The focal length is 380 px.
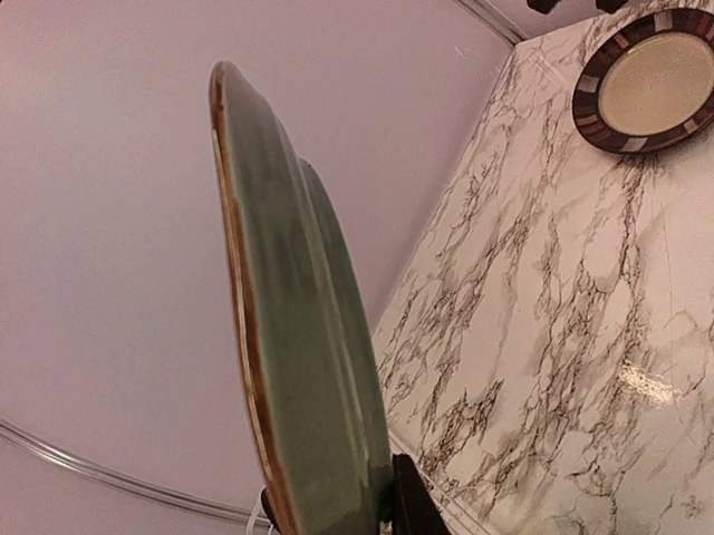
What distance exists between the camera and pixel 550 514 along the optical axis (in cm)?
24.9

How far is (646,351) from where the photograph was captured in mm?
241

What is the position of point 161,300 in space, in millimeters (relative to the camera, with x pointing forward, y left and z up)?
(578, 346, -44)

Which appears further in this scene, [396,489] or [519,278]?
[519,278]

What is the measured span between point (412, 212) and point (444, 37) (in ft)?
1.143

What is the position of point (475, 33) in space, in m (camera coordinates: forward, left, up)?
(0.618, -0.220, 0.476)

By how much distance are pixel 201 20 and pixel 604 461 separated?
77.1cm

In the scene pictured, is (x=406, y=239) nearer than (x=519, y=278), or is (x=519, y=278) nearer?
(x=519, y=278)

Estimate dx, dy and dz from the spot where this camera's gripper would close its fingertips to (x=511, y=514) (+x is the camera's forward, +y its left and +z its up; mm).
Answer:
(189, -135, -169)

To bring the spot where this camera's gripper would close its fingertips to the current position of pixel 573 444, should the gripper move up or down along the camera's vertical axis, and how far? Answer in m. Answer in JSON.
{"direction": "down", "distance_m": 0.091}

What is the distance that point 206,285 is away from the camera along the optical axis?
0.597 m

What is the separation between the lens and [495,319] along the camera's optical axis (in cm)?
42.0

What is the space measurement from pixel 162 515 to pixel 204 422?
0.252m

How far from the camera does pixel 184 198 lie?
0.552 meters

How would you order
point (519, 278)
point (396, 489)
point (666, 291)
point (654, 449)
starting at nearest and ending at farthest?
1. point (396, 489)
2. point (654, 449)
3. point (666, 291)
4. point (519, 278)

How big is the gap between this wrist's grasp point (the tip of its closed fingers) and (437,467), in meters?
0.359

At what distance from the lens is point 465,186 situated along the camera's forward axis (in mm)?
597

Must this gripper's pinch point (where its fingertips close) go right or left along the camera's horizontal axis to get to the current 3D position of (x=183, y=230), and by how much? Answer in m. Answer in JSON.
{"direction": "left", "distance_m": 0.296}

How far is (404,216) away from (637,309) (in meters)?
0.457

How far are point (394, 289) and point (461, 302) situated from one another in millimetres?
206

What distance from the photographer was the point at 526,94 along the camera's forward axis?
52.9 centimetres

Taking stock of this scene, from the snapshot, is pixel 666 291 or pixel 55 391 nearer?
pixel 666 291

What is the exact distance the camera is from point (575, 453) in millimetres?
259

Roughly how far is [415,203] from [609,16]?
0.470m

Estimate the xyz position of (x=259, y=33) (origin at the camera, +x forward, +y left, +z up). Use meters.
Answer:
(0.517, 0.173, 0.396)

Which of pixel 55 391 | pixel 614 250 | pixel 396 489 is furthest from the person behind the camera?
pixel 55 391

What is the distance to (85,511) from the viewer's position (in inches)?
19.28
